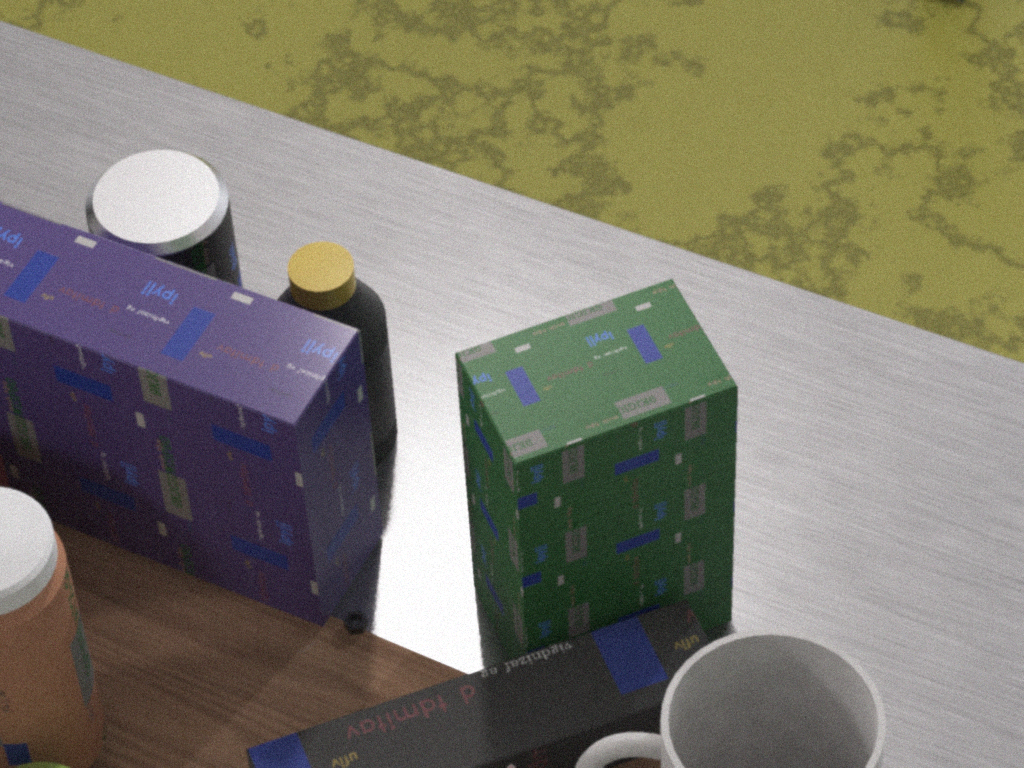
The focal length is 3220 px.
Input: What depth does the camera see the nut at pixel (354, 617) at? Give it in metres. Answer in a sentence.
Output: The nut at pixel (354, 617) sits 1.47 m from the camera.
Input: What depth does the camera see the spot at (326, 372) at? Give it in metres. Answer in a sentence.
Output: The spot at (326, 372) sits 1.37 m from the camera.
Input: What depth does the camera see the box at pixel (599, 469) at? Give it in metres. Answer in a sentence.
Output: The box at pixel (599, 469) sits 1.34 m from the camera.
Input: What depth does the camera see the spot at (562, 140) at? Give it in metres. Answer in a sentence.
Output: The spot at (562, 140) sits 2.91 m from the camera.
